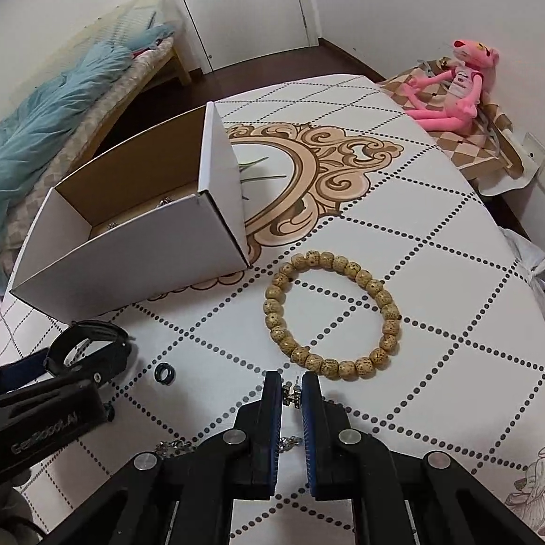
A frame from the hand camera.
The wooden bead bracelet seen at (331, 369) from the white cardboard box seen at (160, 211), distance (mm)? 116 millimeters
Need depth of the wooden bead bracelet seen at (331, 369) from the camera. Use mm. 144 millimeters
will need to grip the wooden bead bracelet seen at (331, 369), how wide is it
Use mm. 79 millimeters
